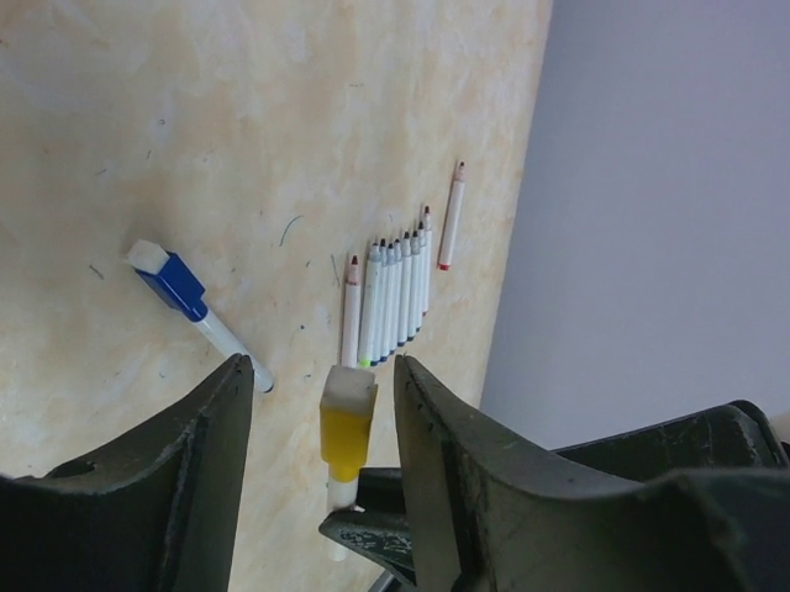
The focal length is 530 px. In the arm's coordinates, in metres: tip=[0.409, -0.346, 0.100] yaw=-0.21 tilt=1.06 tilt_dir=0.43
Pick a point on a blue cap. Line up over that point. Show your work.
Blue cap: pixel (175, 284)
Where the gripper would land: (135, 308)
Gap right in the image ≈ 0.007 m
Gap up in the image ≈ 0.010 m
Image right, in the arm's axes = (cos(yaw), sin(yaw)) = (cos(-0.21), sin(-0.21)) = (0.978, -0.208)
Image up, in the arm's axes = (-sin(yaw), cos(yaw)) = (0.208, 0.978)
Move = gap right · image right + gap up · image up = 0.007 · (0.978, -0.208) + 0.010 · (0.208, 0.978) = (0.009, 0.008) m
New position = tip + move = (0.409, -0.346) + (0.009, 0.008) = (0.418, -0.338) m
Length of the move = √(0.009² + 0.008²) = 0.012 m
Already lined up (within 0.02 m)? 0.012 < 0.02, so yes
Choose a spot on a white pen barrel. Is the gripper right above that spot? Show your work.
White pen barrel: pixel (212, 327)
Where the gripper would land: (135, 308)
Gap right in the image ≈ 0.030 m
Gap up in the image ≈ -0.015 m
Image right, in the arm's axes = (cos(yaw), sin(yaw)) = (cos(-0.21), sin(-0.21)) = (0.978, -0.208)
Image up, in the arm's axes = (-sin(yaw), cos(yaw)) = (0.208, 0.978)
Move = gap right · image right + gap up · image up = 0.030 · (0.978, -0.208) + (-0.015) · (0.208, 0.978) = (0.026, -0.021) m
New position = tip + move = (0.409, -0.346) + (0.026, -0.021) = (0.435, -0.367) m
Length of the move = √(0.026² + (-0.021)²) = 0.033 m
Lined up (within 0.02 m)? 0.033 ≥ 0.02, so no
